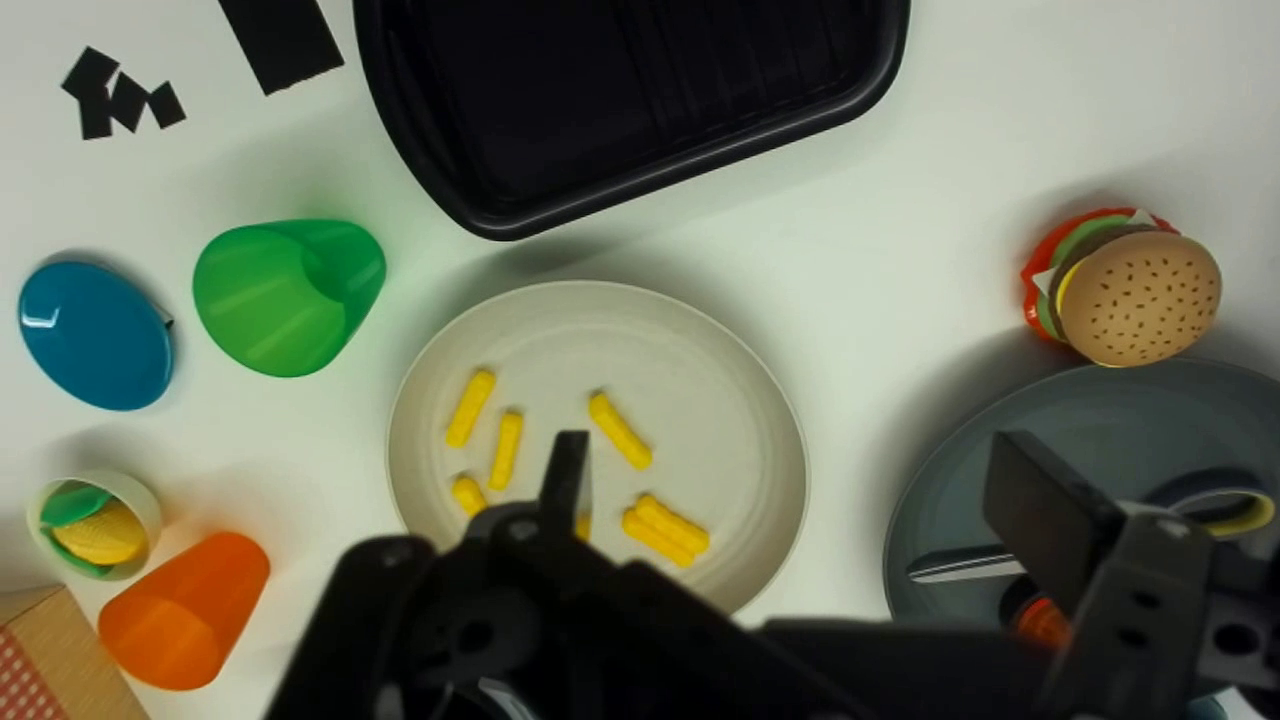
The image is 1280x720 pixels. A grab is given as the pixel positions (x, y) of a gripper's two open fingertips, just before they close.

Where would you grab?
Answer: [[1053, 360], [1182, 207]]

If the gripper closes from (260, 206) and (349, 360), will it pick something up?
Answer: Yes

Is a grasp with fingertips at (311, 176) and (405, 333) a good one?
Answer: No

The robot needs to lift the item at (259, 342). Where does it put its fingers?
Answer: [[242, 213], [348, 362]]

